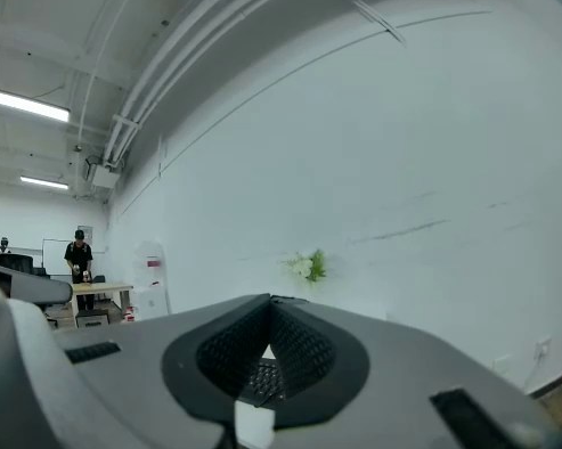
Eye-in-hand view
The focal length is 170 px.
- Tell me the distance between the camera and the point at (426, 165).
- It's about 56.2 centimetres away.
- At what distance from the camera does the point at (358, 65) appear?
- The depth is 68.4 centimetres.
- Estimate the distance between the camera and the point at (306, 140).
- Depth: 83.5 centimetres.
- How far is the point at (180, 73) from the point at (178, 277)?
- roughly 191.4 centimetres
